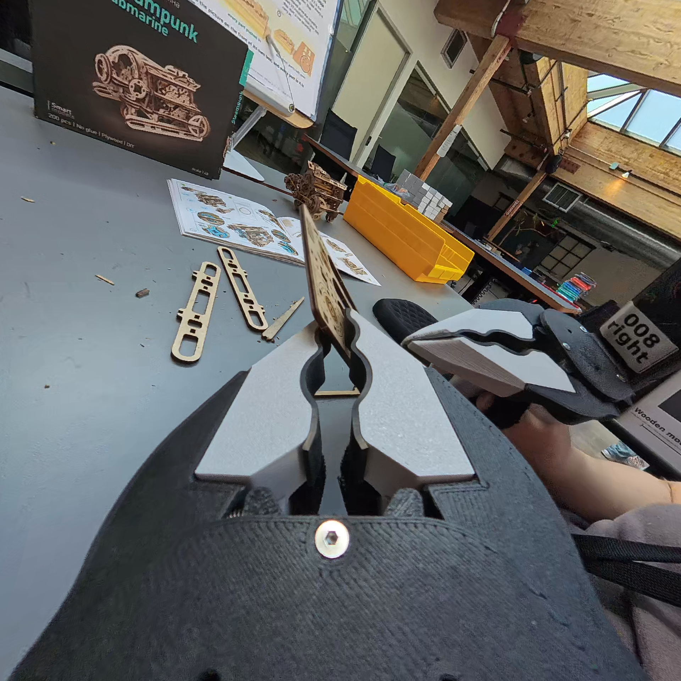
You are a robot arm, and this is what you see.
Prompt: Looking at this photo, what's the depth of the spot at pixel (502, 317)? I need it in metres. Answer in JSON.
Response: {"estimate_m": 0.186}

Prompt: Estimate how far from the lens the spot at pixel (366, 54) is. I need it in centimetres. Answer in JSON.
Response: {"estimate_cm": 413.0}

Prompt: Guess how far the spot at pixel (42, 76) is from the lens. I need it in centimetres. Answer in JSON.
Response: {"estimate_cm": 29.1}

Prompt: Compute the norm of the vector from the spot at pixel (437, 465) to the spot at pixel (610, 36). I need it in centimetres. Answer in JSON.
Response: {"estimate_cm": 529.1}

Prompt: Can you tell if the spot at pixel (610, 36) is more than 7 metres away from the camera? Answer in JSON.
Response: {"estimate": false}

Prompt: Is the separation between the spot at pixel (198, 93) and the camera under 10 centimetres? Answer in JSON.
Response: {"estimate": false}

